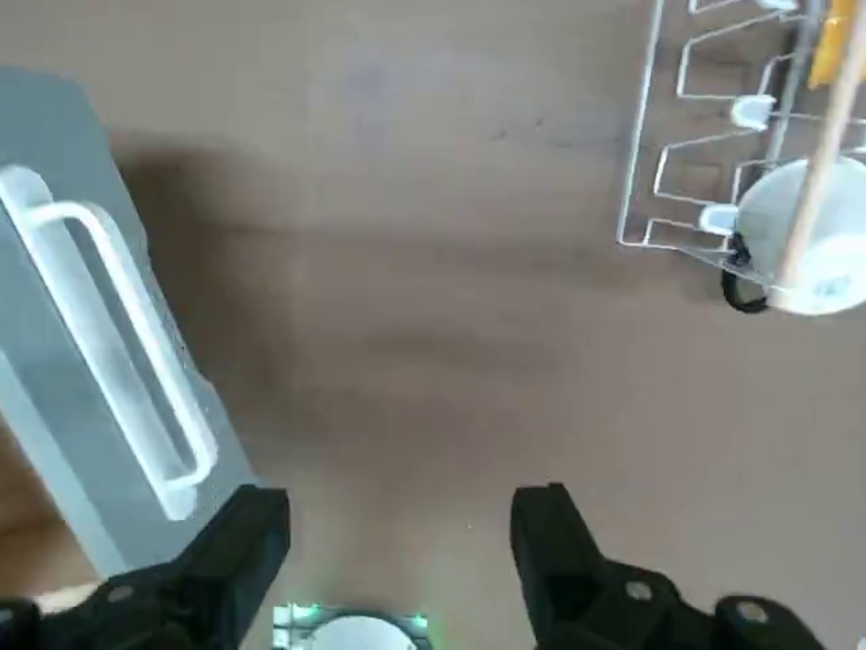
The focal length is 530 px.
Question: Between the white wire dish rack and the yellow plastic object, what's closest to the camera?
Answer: The yellow plastic object

